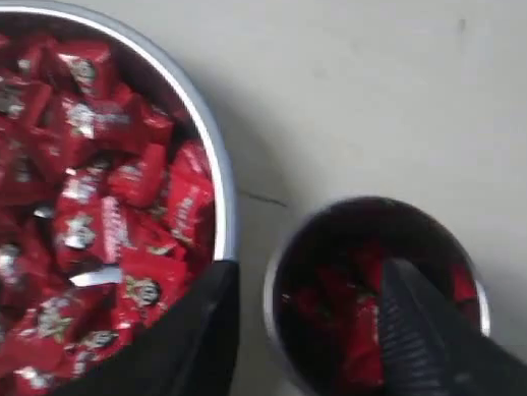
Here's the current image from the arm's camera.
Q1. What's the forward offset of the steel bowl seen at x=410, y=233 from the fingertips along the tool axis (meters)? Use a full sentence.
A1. The forward distance from the fingertips along the tool axis to the steel bowl seen at x=410, y=233 is 0.051 m.

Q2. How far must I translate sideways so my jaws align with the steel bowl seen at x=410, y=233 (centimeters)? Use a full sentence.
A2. To line the gripper up with the steel bowl seen at x=410, y=233, it needs to move 3.5 cm to the right.

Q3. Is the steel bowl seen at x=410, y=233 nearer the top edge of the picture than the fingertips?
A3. Yes.

